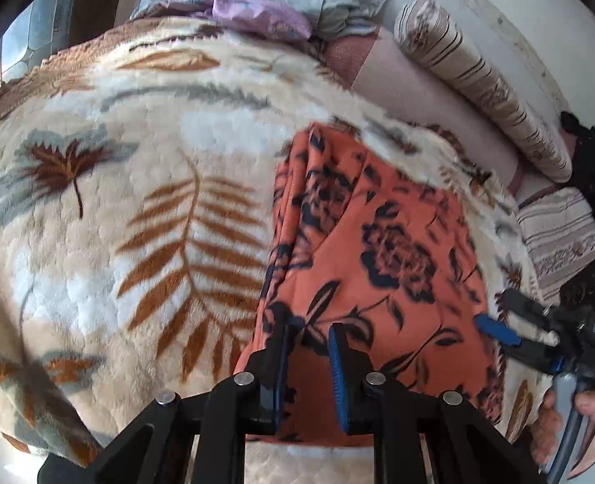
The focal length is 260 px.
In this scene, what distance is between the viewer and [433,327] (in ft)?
0.492

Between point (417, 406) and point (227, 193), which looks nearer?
point (417, 406)

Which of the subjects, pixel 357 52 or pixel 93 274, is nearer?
pixel 93 274

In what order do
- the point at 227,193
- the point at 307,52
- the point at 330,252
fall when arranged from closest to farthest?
1. the point at 330,252
2. the point at 227,193
3. the point at 307,52

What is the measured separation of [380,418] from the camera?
0.056m

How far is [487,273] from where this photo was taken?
347mm

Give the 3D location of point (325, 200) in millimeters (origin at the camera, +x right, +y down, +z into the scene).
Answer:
(19, -29, 175)

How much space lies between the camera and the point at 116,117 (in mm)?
189

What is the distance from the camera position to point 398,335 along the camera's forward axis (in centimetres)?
13.9

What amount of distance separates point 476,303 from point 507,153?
728 millimetres

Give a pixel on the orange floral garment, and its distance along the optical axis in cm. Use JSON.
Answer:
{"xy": [390, 244], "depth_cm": 17.6}

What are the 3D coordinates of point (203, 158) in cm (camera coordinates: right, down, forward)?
(-8.2, -7.4, 20.4)

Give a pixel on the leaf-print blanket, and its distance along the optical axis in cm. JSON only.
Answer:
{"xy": [112, 237], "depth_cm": 12.9}

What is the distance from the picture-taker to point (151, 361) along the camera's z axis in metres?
0.106

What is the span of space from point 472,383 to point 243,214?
0.723ft

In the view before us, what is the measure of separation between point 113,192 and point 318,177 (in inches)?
5.95

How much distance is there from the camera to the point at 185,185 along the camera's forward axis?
17.7 centimetres

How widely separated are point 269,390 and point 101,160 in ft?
0.678

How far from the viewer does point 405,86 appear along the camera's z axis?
1.689ft
